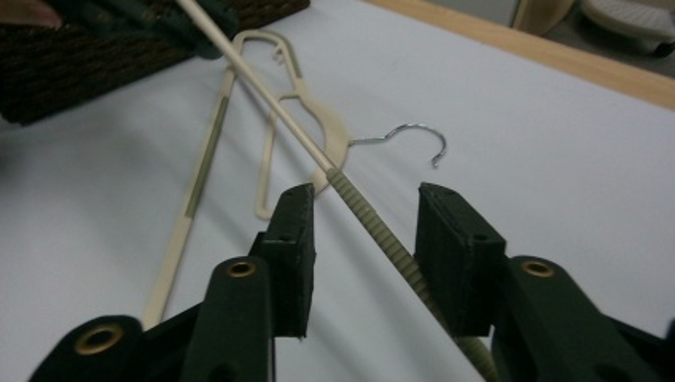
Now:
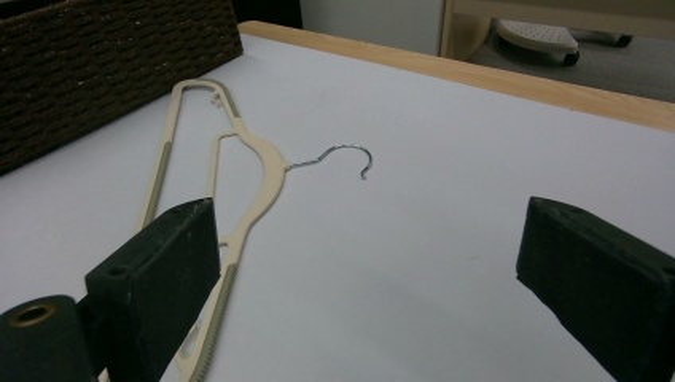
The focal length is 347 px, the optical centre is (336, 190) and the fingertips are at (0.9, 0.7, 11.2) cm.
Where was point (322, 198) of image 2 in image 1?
[387, 182]
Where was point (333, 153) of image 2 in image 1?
[403, 133]
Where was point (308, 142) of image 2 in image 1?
[374, 116]
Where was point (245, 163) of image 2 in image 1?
[306, 130]
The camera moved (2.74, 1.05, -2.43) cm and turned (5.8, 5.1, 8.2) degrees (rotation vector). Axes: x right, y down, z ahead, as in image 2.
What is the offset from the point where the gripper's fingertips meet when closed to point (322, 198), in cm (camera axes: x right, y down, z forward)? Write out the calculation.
Same point in image 1: (387, 182)
Lens distortion: small
Corrected for the turn = (387, 182) rotated by (-5.8, -5.1, -8.2) degrees = (357, 212)
Parallax in x = 357 − 322 = 35 px
Pixels from centre = 357 − 336 = 21 px
Depth = (focal length × move right − pixels from centre × move ahead) ÷ parallax = (347 × 2.74 − 21 × (-2.43)) ÷ 35 = (950.78 − (-51.03)) ÷ 35 = 1001.81 ÷ 35 = 28.6 cm
Right of the camera = (x − centre x) × depth ÷ focal length = (322 − 336) × 28.6 ÷ 347 = -1.2 cm
Down from the camera = (y − centre y) × depth ÷ focal length = (198 − 190) × 28.6 ÷ 347 = 0.7 cm
From the fingertips = (right, down, depth) − fingertips = (-1.2, 0.7, 28.6) − (0.9, 0.7, 11.2) = (-2.1, 0.0, 17.4) cm
Between the fingers? no
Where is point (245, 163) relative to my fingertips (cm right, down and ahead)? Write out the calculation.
Same point in image 1: (306, 130)
Lens distortion: small
Corrected for the turn = (306, 130) rotated by (-5.8, -5.1, -8.2) degrees = (269, 172)
Parallax in x = 269 − 245 = 24 px
Pixels from centre = 269 − 336 = -67 px
Depth = (focal length × move right − pixels from centre × move ahead) ÷ parallax = (347 × 2.74 − (-67) × (-2.43)) ÷ 24 = (950.78 − 162.81) ÷ 24 = 787.97 ÷ 24 = 32.8 cm
Right of the camera = (x − centre x) × depth ÷ focal length = (245 − 336) × 32.8 ÷ 347 = -8.6 cm
Down from the camera = (y − centre y) × depth ÷ focal length = (163 − 190) × 32.8 ÷ 347 = -2.6 cm
From the fingertips = (right, down, depth) − fingertips = (-8.6, -2.6, 32.8) − (0.9, 0.7, 11.2) = (-9.5, -3.3, 21.6) cm
Between the fingers? no
